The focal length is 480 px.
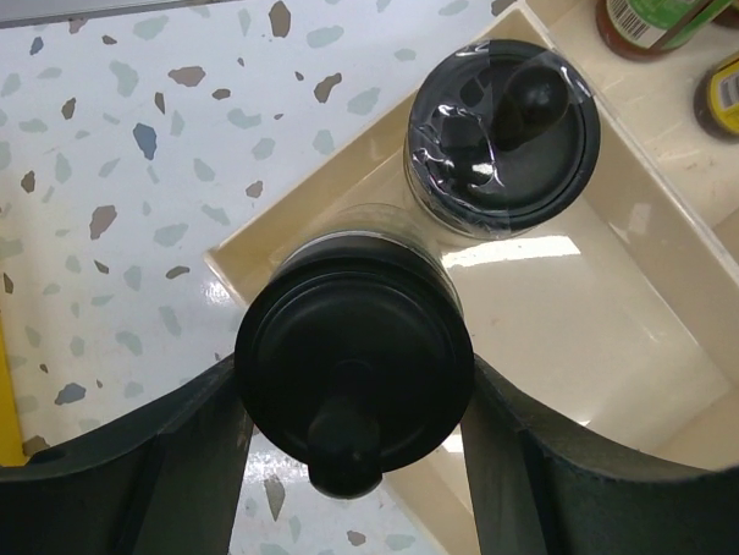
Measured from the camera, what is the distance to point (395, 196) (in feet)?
0.866

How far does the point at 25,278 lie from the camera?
0.283 meters

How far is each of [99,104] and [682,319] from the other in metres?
0.349

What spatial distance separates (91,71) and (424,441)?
28.7 cm

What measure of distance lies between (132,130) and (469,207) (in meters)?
0.219

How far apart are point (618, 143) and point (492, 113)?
0.262ft

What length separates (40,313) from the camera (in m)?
0.283

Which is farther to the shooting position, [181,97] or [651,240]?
[181,97]

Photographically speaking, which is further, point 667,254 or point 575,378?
point 575,378

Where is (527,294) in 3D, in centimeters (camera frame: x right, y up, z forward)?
(8.7, -0.9, 25.9)

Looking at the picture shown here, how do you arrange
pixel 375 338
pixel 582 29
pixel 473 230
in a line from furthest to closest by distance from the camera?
pixel 582 29, pixel 473 230, pixel 375 338

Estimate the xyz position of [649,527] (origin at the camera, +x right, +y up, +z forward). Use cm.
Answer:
(2.9, -2.6, 4.7)

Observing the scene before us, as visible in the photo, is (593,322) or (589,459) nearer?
(589,459)

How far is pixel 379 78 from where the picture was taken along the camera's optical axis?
0.268 metres

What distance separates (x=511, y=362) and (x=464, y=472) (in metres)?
0.068

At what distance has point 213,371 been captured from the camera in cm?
12.0

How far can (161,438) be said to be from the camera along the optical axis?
81 mm

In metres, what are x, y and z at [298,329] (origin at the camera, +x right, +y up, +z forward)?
(-0.017, -0.012, 0.115)

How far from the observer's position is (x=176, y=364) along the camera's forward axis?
0.277 metres

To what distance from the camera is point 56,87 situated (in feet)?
0.921

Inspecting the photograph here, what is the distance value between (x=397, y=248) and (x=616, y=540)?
0.281 ft

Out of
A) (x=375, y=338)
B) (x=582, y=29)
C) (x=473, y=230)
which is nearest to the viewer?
(x=375, y=338)

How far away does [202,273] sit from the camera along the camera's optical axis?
27.6 centimetres
